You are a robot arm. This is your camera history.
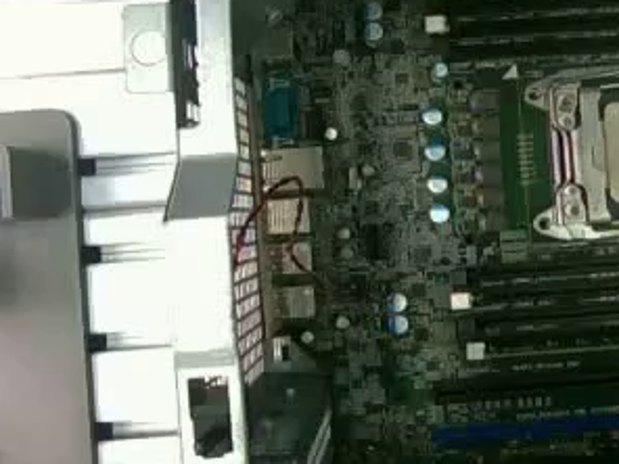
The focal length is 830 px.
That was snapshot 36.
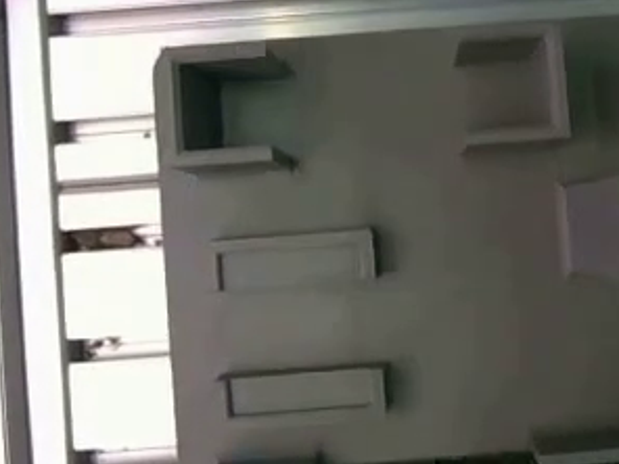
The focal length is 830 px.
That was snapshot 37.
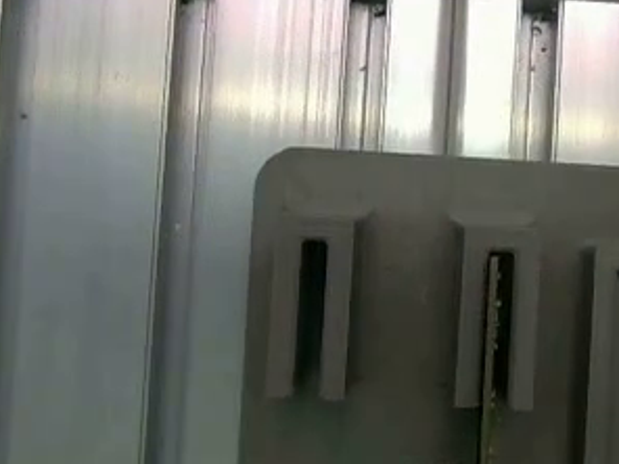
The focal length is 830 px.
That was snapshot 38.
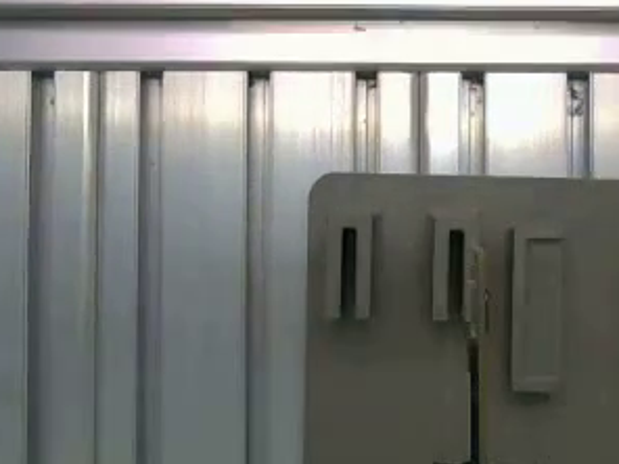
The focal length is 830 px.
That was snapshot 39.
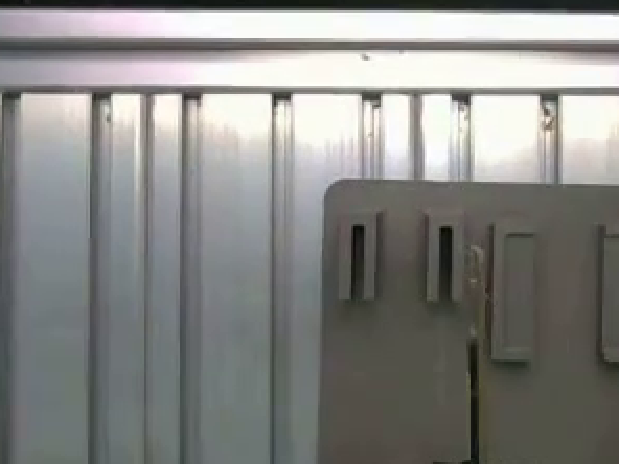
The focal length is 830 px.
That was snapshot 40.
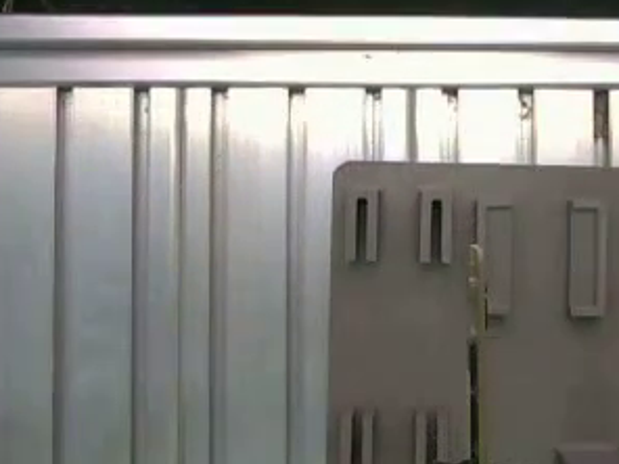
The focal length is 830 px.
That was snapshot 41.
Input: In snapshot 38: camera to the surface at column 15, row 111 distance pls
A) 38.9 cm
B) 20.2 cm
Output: B
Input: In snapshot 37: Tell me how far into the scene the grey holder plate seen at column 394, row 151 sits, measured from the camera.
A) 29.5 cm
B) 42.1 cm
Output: A
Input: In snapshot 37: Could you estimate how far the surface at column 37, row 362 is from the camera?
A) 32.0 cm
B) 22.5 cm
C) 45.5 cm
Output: A
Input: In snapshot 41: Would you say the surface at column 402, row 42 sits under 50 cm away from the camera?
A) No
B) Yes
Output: B
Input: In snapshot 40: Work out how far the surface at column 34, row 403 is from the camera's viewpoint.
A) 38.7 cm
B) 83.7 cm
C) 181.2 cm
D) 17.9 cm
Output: A
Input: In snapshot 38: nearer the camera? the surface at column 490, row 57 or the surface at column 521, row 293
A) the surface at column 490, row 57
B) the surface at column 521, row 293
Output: B
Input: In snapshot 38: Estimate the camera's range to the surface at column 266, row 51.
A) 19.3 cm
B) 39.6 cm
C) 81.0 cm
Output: A
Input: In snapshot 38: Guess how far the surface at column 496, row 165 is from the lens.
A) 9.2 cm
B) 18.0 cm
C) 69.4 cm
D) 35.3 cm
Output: B
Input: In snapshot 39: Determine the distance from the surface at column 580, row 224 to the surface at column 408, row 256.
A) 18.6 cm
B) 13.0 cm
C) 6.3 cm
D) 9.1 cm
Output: C
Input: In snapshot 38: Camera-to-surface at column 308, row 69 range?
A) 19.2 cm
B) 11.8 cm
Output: A
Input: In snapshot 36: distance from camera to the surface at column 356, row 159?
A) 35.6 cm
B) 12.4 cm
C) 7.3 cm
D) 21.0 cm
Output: A
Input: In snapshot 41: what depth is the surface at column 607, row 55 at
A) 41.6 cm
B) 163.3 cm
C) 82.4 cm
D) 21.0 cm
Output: A
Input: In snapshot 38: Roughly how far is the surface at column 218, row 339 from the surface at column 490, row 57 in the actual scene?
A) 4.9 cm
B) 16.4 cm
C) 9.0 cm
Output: C
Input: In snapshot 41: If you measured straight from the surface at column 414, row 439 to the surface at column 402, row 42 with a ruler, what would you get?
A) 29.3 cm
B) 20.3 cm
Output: B
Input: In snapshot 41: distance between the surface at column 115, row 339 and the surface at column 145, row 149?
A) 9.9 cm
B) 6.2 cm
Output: A
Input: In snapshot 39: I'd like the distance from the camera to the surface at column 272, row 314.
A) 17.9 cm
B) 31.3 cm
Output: B
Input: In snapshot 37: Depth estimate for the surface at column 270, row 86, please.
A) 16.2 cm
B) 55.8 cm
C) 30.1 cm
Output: C
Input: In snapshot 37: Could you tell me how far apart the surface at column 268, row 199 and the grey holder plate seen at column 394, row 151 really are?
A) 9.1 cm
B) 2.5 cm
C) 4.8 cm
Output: C
